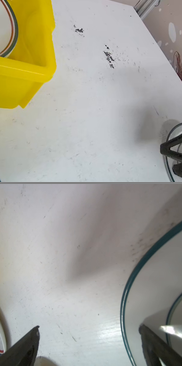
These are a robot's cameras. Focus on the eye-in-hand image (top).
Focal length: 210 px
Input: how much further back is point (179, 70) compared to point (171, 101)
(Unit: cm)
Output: Around 17.3 centimeters
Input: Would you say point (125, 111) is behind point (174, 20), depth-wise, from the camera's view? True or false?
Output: False
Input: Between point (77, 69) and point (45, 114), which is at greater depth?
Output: Point (77, 69)
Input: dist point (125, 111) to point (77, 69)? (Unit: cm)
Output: Around 12.4 centimeters
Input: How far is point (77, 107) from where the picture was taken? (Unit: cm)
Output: Around 36.8 centimeters
